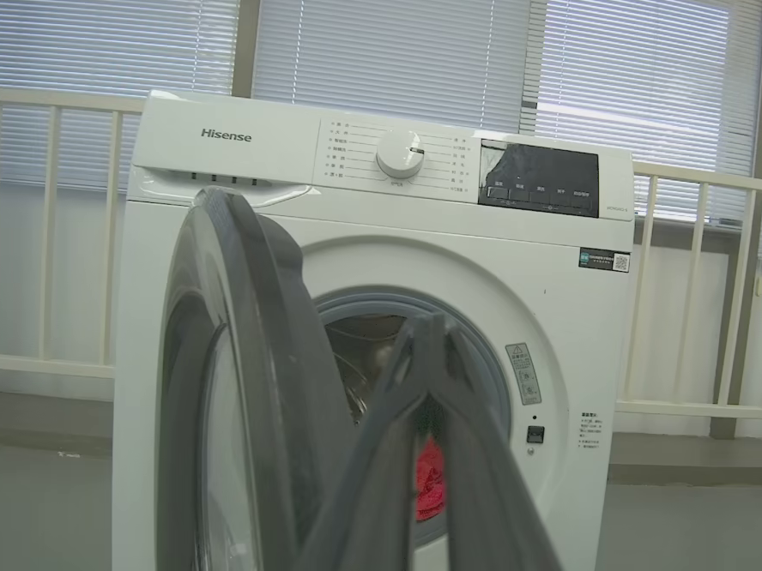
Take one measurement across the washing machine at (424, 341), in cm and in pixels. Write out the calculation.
Actual span ≈ 55.9 cm
Endpoints: (117, 330), (623, 349)
Apparent span = √((623 − 117)² + (349 − 330)²) = 506 px
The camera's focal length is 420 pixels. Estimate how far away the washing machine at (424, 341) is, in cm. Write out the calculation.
Distance = focal length × actual span / apparent span = 420 × 55.9 / 506 = 46.4 cm
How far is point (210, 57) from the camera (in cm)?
118.5
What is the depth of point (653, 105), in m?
1.36
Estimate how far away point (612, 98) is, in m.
1.35
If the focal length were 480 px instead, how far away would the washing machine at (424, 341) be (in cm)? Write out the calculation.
Distance = focal length × actual span / apparent span = 480 × 55.9 / 506 = 53.0 cm
